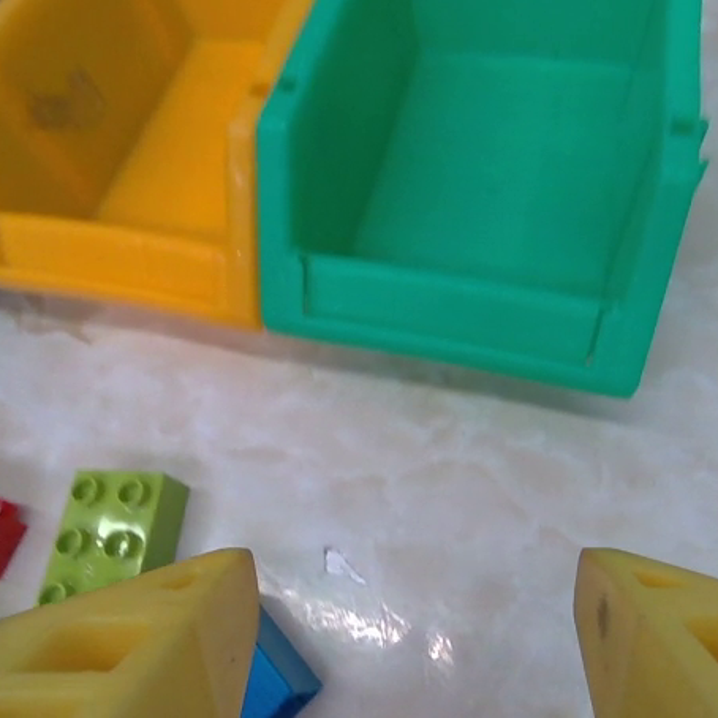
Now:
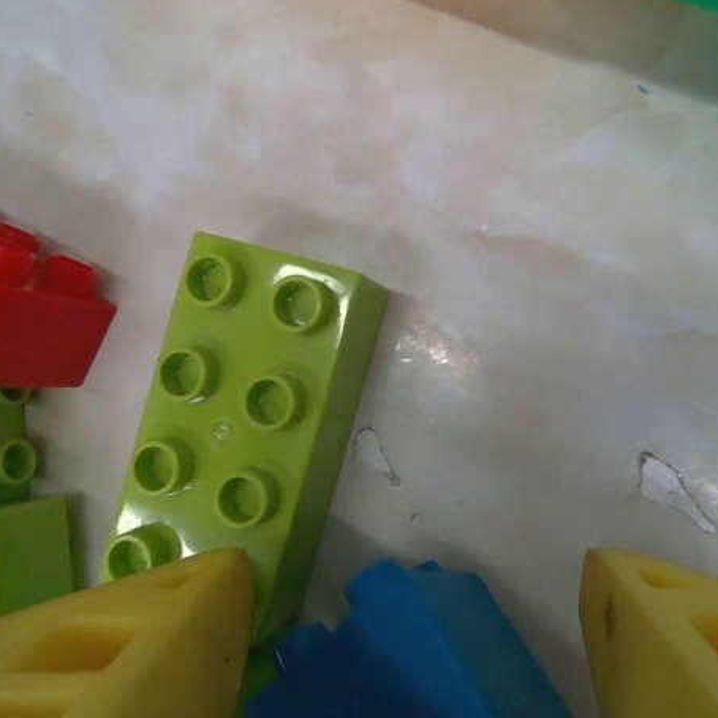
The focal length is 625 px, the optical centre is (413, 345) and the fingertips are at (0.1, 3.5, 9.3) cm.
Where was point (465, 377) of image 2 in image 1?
[231, 525]
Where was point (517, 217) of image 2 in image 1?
[253, 437]
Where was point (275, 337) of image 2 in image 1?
[120, 512]
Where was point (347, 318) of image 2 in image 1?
[158, 496]
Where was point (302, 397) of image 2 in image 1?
[134, 539]
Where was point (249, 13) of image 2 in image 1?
[114, 357]
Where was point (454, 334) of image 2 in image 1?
[224, 503]
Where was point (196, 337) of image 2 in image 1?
[76, 522]
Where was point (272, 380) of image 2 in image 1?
[118, 533]
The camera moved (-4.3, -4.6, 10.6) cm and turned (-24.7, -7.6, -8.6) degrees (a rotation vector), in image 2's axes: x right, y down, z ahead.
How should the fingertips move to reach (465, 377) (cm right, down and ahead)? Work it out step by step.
In image 1: (231, 525)
Lens distortion: small
Without the rotation = (231, 525) rotated by (24.7, 7.6, 8.6) degrees = (318, 228)
Disparity in y = 228 - 377 = -149 px
Pixels from centre = 228 - 345 = -117 px
Depth = (focal length * move down - pixels from centre * move ahead) / disparity = (625 * (-4.6) - (-117) * 10.6) / (-149) = (-2875 - (-1240.2)) / (-149) = -1634.8 / (-149) = 11.0 cm
Right of the camera = (x - centre x) * depth / focal length = (465 - 413) * 11.0 / 625 = 0.9 cm
Down from the camera = (y - centre y) * depth / focal length = (377 - 345) * 11.0 / 625 = 0.6 cm
From the fingertips = (right, down, depth) - fingertips = (0.9, 0.6, 11.0) - (0.1, 3.5, 9.3) = (0.8, -2.9, 1.7) cm
Between the fingers? no
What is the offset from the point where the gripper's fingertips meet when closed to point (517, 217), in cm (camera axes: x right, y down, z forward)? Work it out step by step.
In image 1: (253, 437)
Lens distortion: small
Without the rotation = (253, 437) rotated by (24.7, 7.6, 8.6) degrees = (344, 144)
Disparity in x = 344 - 517 = -173 px
Pixels from centre = 344 - 413 = -69 px
Depth = (focal length * move right - pixels from centre * move ahead) / disparity = (625 * (-4.3) - (-69) * 10.6) / (-173) = (-2687.5 - (-731.4)) / (-173) = -1956.1 / (-173) = 11.3 cm
Right of the camera = (x - centre x) * depth / focal length = (517 - 413) * 11.3 / 625 = 1.9 cm
Down from the camera = (y - centre y) * depth / focal length = (217 - 345) * 11.3 / 625 = -2.3 cm
From the fingertips = (right, down, depth) - fingertips = (1.9, -2.3, 11.3) - (0.1, 3.5, 9.3) = (1.8, -5.8, 2.0) cm
Between the fingers? no
